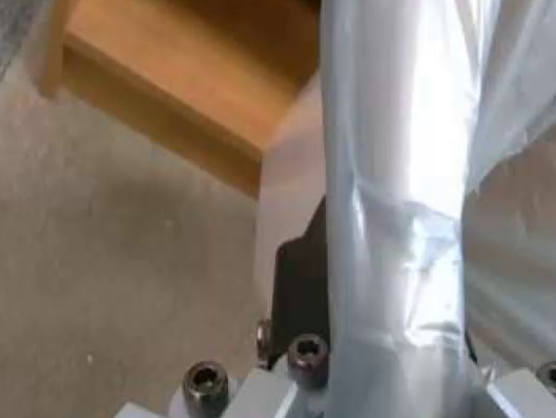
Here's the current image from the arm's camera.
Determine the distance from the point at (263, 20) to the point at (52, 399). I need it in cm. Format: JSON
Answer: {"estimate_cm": 34.3}
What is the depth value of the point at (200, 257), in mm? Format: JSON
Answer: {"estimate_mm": 484}
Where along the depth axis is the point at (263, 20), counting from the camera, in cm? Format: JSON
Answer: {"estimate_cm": 55.5}
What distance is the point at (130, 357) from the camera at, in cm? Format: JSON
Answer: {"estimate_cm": 42.0}
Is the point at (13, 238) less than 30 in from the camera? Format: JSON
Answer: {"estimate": true}
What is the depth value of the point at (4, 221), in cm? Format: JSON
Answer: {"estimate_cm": 41.6}
